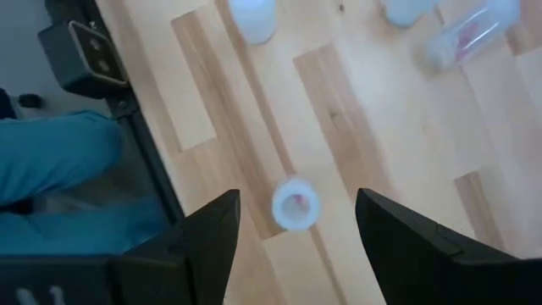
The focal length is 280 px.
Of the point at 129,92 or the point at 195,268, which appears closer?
the point at 195,268

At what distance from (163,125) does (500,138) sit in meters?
0.296

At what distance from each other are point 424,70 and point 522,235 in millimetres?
169

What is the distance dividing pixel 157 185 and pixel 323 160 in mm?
148

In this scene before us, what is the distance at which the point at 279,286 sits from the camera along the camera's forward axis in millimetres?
246

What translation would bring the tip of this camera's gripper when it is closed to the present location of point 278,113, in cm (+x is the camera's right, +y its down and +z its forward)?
(-0.6, -5.5, 13.3)

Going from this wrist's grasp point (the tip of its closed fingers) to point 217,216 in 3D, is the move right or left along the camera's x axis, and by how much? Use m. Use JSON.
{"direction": "left", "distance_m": 0.027}

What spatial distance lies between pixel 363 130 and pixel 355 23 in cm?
9.3

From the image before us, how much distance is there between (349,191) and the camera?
0.797 feet

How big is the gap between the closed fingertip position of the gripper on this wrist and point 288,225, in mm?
80

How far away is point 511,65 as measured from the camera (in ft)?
0.778

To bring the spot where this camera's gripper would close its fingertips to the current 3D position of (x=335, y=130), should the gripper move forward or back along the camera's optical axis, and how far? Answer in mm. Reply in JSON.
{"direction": "forward", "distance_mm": 132}

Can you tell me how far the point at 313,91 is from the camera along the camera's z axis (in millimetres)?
241

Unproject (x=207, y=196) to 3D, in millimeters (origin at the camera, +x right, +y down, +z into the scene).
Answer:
(-59, 36, 245)

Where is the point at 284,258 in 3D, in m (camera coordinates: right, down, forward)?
(0.010, 0.092, 0.246)

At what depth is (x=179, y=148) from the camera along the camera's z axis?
0.244 meters

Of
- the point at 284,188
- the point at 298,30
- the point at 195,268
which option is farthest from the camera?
the point at 298,30

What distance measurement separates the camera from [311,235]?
0.803 ft

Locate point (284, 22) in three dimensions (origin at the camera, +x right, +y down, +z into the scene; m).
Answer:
(0.010, -0.116, 0.239)

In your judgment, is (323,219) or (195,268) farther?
(323,219)

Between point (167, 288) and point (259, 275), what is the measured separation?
0.215m

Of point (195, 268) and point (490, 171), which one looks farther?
point (490, 171)

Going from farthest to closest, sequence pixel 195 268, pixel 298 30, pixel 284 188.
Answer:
pixel 298 30, pixel 284 188, pixel 195 268

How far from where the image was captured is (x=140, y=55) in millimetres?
242

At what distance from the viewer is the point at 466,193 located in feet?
0.792

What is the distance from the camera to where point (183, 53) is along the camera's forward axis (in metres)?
0.241

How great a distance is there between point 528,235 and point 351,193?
160mm
